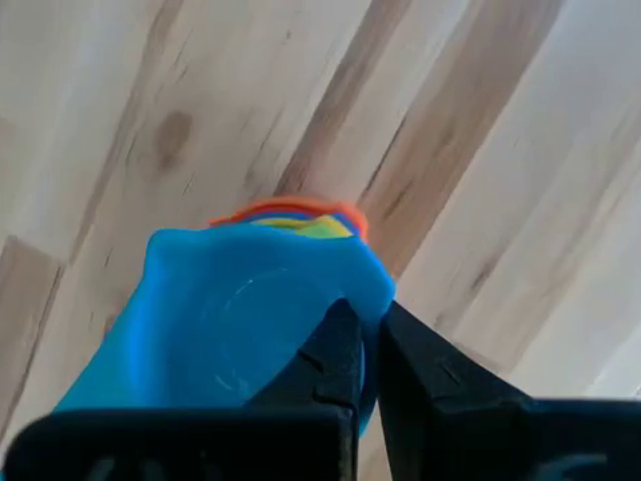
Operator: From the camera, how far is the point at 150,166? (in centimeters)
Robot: 25.0 centimeters
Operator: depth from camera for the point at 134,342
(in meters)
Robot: 0.095 meters
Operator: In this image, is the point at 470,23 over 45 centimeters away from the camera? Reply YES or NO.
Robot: NO
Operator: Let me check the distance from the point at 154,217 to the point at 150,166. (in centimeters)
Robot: 3.0 centimeters
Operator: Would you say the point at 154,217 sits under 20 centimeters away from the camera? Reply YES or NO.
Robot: NO
